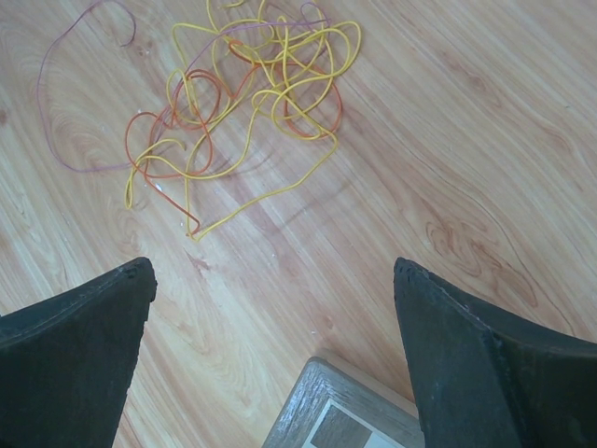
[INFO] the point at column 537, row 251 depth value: 0.257 m
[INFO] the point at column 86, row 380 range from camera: 0.099 m
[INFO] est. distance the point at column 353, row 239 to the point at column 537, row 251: 0.117 m
